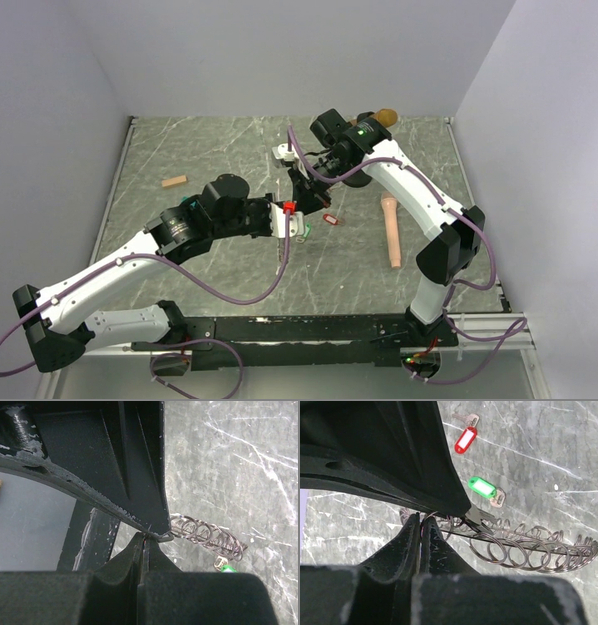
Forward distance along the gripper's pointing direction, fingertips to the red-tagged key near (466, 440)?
0.26 meters
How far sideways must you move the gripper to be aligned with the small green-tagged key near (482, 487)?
Right by 0.08 meters
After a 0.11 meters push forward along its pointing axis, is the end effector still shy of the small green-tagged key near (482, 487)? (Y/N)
Y
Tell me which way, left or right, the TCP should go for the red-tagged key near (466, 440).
Right
